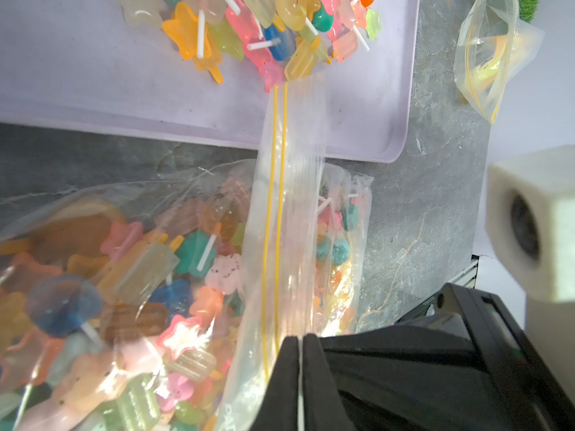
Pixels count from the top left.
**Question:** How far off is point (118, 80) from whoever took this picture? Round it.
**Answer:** 0.11 m

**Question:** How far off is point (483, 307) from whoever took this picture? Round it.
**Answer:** 0.11 m

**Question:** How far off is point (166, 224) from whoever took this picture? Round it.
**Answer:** 0.13 m

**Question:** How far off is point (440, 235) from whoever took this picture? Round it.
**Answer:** 0.39 m

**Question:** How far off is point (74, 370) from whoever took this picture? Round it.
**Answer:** 0.10 m

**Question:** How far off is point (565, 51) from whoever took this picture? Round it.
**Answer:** 0.44 m

